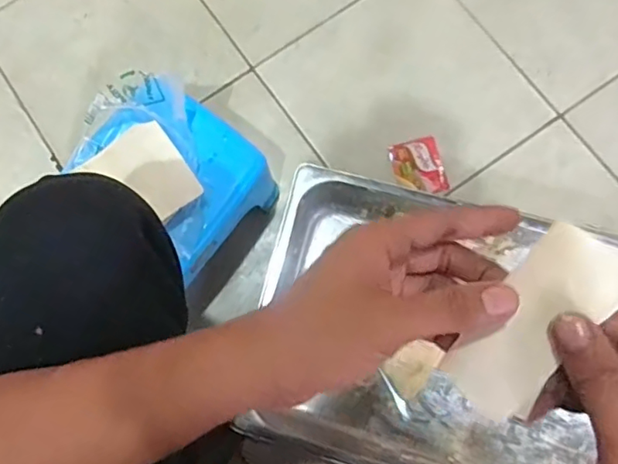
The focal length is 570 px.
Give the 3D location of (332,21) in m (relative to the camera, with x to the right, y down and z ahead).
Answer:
(0.032, -0.307, 0.829)

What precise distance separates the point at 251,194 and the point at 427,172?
0.841ft

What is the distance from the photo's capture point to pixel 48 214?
1.184 ft

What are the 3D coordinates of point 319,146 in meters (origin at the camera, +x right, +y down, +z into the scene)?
(0.013, -0.118, 0.784)

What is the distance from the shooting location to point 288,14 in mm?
833

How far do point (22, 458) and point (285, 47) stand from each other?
2.213 ft

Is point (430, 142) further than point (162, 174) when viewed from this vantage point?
Yes

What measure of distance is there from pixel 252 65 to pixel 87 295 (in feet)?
1.695

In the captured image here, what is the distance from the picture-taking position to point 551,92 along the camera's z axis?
0.822 metres

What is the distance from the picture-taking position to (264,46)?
0.818m

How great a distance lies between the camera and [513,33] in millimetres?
832

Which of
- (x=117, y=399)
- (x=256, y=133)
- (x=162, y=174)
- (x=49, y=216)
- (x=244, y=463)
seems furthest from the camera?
(x=256, y=133)

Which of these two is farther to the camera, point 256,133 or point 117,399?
point 256,133

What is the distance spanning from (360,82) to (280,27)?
14.6cm

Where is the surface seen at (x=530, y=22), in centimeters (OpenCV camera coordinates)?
(31.0, -29.7, 83.8)

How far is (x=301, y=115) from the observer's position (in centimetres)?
79.2

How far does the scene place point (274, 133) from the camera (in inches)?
30.91

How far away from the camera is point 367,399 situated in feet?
2.424

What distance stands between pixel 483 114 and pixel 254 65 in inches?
12.76

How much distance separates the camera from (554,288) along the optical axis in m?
0.292

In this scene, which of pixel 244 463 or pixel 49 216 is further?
pixel 244 463

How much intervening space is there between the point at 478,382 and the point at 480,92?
58.7 cm

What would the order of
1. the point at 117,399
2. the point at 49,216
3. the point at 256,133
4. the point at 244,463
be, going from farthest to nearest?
the point at 256,133 > the point at 244,463 > the point at 49,216 > the point at 117,399
